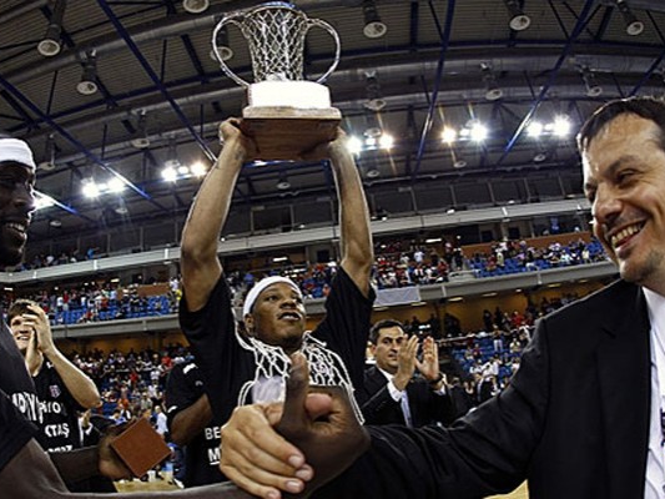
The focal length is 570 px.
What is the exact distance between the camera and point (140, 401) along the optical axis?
19.4 meters

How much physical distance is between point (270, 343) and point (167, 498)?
6.10 ft

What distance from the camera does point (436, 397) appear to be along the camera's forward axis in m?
5.12

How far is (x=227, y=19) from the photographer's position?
2.55m

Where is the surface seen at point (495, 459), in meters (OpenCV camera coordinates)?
(0.40, 0.52, 1.44)

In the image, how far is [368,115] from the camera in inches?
777

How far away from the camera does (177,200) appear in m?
26.2

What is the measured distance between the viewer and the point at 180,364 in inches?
145

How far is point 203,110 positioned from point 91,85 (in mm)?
6322

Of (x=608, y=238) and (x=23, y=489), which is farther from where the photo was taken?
(x=608, y=238)

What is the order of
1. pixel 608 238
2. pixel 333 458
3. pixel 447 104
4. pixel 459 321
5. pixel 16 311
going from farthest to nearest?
pixel 459 321 → pixel 447 104 → pixel 16 311 → pixel 608 238 → pixel 333 458

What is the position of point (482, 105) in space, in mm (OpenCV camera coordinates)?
(5553, -5366, 21697)

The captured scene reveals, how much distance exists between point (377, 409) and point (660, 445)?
9.55ft

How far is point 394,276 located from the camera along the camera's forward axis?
2423 cm

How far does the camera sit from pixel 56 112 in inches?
666

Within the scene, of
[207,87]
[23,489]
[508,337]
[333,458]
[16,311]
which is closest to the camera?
[333,458]

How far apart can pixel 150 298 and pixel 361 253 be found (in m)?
24.1

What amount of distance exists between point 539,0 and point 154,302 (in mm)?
18647

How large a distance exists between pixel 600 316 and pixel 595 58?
17153 mm

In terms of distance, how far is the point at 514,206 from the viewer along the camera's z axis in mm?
26205

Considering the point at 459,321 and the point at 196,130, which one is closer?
the point at 196,130

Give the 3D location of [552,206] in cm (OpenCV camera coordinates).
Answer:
(977, -192, 2617)

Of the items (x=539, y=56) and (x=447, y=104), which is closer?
(x=539, y=56)
